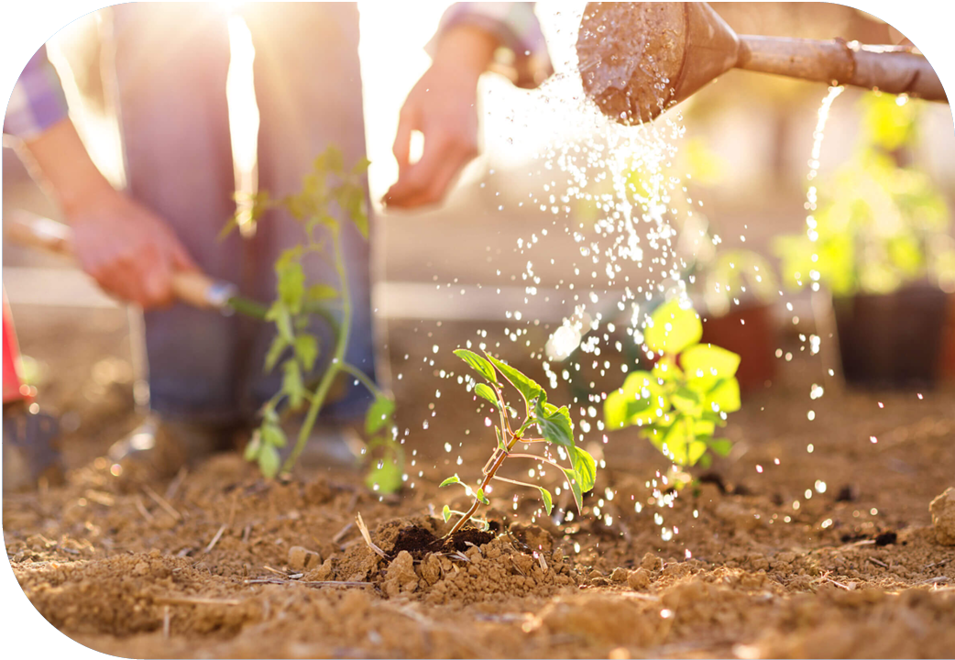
What depth would a depth sensor at the camera report for the plant stem at (x=335, y=359)? Use centimeters. Leave out the unit.
76.4
